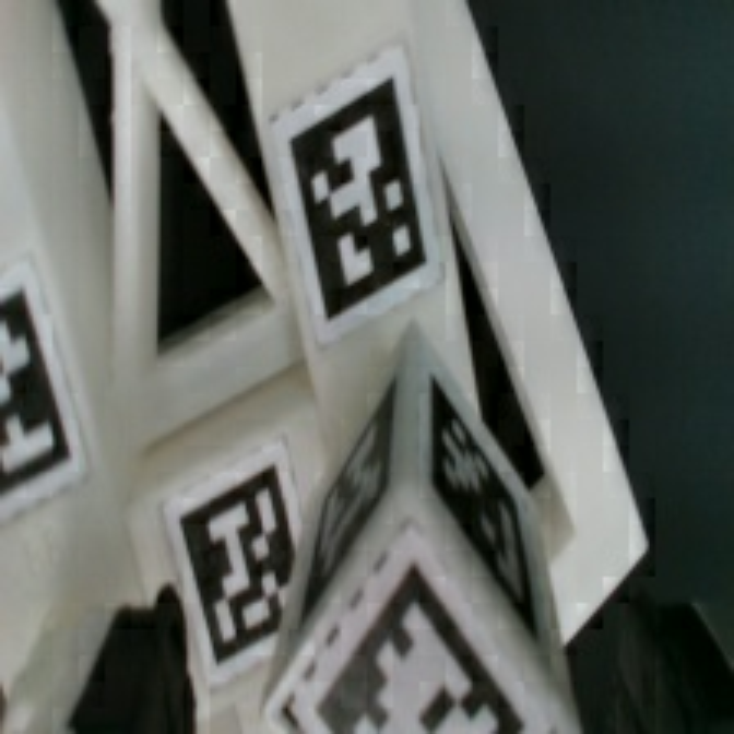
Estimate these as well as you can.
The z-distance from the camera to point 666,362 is 20.2 centimeters.
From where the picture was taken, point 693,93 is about 18.7 centimeters away.
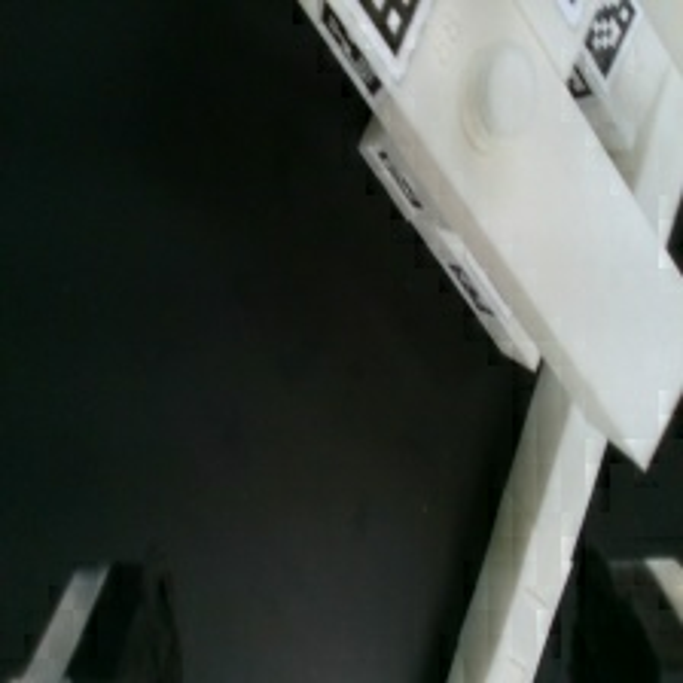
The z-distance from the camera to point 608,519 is 25.7 centimeters.
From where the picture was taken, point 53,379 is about 21.8 centimeters away.
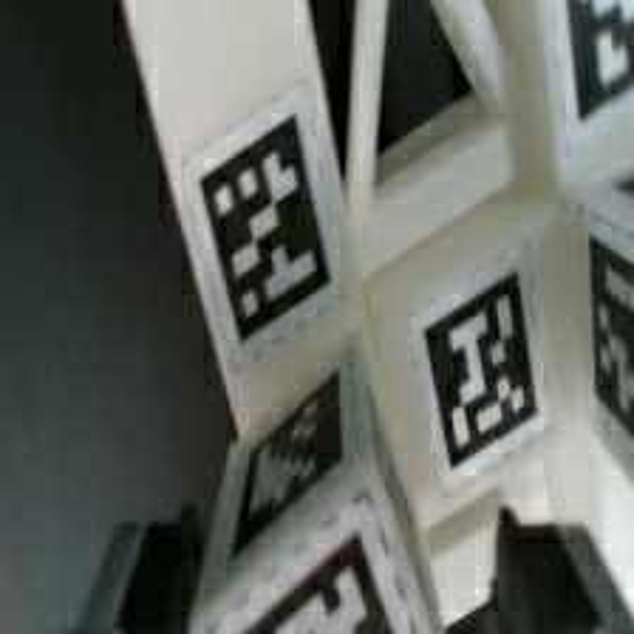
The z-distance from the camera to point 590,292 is 9.0 centimeters.
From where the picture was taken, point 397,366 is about 9.6 centimeters away.
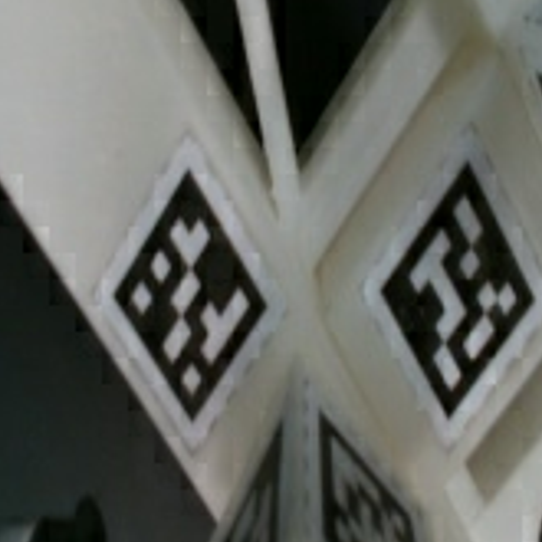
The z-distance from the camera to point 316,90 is 18.4 centimeters.
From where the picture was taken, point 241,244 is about 9.5 centimeters away.
